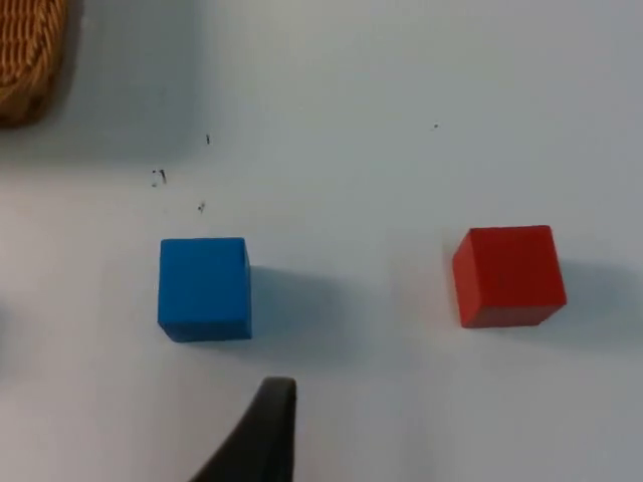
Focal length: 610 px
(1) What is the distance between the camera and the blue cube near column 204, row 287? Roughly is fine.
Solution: 34 centimeters
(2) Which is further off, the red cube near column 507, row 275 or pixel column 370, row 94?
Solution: pixel column 370, row 94
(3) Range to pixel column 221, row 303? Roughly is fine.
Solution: 34 centimeters
